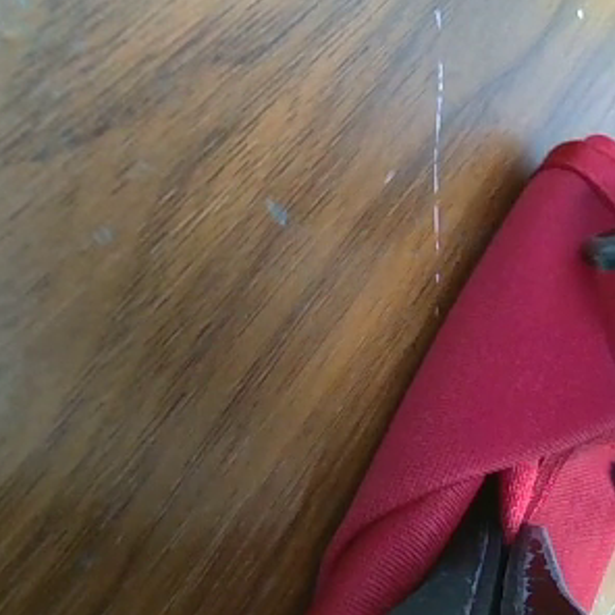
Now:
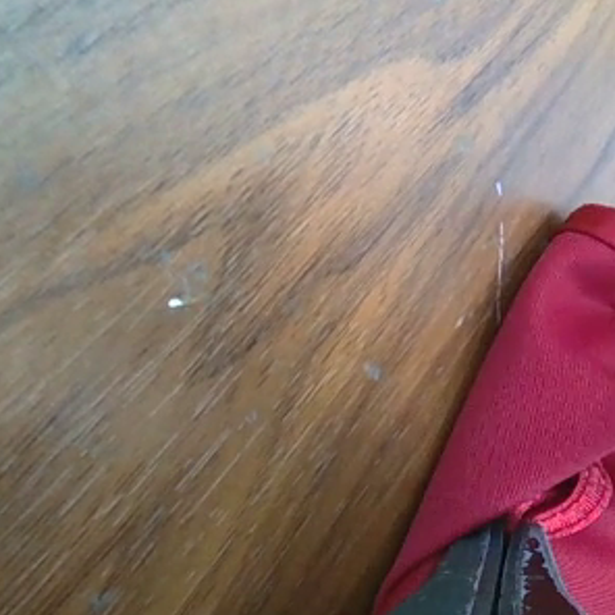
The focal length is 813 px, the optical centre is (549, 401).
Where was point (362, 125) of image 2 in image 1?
out of view
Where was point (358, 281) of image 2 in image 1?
[258, 82]
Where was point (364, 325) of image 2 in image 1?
[266, 146]
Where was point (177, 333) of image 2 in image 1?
out of view
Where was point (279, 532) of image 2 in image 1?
[146, 409]
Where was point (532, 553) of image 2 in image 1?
on the gripper
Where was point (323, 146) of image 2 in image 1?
out of view
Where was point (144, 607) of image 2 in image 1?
out of view
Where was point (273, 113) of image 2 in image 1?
out of view
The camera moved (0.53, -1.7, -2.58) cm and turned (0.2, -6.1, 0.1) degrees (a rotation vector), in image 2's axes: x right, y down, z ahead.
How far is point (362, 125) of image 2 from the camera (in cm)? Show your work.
In image 1: out of view, so can't triangulate
Estimated depth ≈ 11.1 cm
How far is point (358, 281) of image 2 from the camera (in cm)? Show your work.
In image 1: (258, 82)
Lens distortion: small
With the camera's turn undone = (258, 82) rotated by (-0.2, 6.1, -0.1) degrees = (352, 96)
Parallax in y = 96 - 281 = -185 px
Pixels from centre = 96 - 401 = -305 px
Depth = (focal length × move down - pixels from centre × move ahead) / parallax = (813 × (-1.7) - (-305) × (-2.58)) / (-185) = (-1382.1 - 786.9) / (-185) = -2169 / (-185) = 11.7 cm
